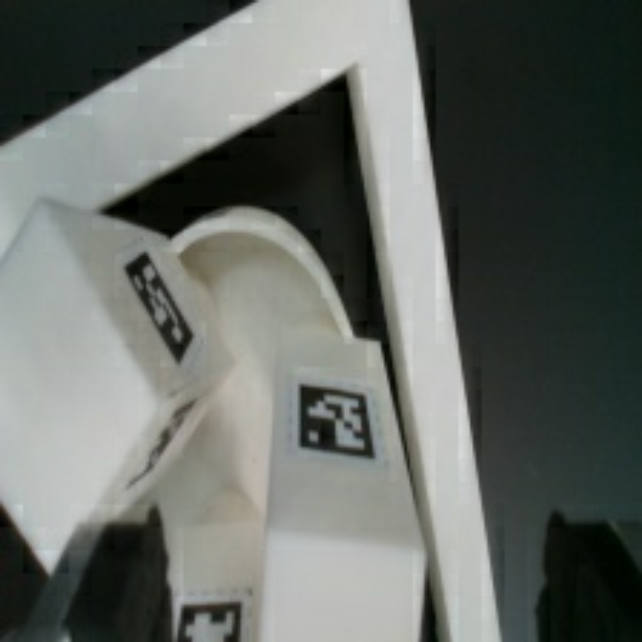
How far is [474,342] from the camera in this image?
0.674ft

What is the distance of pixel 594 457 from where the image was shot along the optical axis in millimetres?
219

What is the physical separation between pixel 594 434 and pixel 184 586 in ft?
0.620

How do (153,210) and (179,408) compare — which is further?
(153,210)

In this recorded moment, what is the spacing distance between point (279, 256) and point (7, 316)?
10.0 cm

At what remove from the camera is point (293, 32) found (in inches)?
6.08

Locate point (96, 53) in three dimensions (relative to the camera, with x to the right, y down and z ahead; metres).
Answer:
(-0.089, -0.057, 0.175)

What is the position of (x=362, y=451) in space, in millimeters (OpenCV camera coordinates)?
(10, 20, 116)

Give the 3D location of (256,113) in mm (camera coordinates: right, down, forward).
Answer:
(-24, -39, 156)

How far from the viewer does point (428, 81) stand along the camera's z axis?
0.190m

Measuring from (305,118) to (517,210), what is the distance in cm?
9.6

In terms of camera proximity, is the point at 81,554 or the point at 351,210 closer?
the point at 81,554

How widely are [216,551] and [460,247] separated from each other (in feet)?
0.405

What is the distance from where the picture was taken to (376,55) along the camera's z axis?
158 mm

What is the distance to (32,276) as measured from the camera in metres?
0.094

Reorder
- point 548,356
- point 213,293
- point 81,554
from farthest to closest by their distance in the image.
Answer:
point 548,356
point 213,293
point 81,554

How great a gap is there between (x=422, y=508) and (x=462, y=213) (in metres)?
0.074

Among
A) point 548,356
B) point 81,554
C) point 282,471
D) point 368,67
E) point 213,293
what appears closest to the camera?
point 81,554

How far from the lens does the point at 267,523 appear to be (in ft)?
0.318

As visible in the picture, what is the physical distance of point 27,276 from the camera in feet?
0.310

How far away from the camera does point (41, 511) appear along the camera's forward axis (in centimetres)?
10.1

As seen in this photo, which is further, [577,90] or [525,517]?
[525,517]

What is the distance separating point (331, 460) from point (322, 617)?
0.022m
